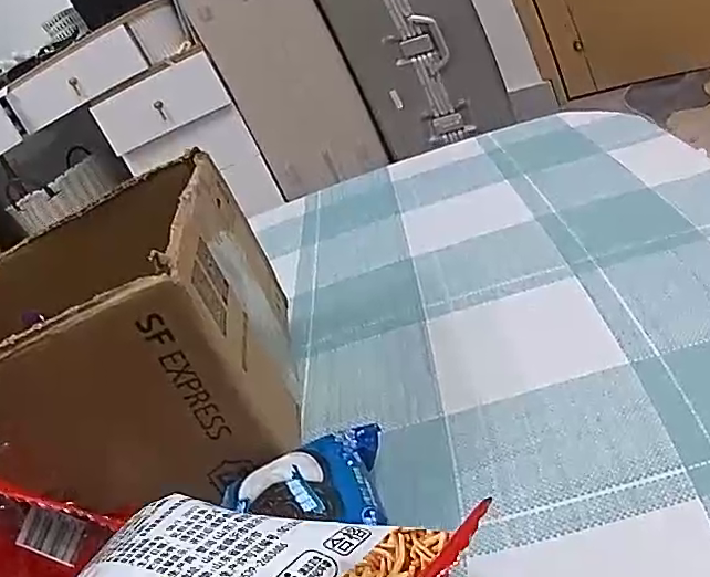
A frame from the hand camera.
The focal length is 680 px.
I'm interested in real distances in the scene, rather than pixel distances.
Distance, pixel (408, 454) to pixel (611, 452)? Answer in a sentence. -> As the crow flies, pixel (408, 454) to pixel (611, 452) is 3.1 in.
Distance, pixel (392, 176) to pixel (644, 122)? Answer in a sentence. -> As the crow flies, pixel (392, 176) to pixel (644, 122) is 8.3 in.
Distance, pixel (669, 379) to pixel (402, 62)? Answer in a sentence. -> As the crow flies, pixel (669, 379) to pixel (402, 62) is 63.3 in.
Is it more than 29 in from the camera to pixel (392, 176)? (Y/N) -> N
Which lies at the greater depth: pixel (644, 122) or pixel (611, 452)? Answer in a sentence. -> Of pixel (644, 122) and pixel (611, 452), the camera is farther from pixel (644, 122).
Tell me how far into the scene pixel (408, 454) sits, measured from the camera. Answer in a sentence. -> By my estimate, pixel (408, 454) is 9.9 in from the camera.
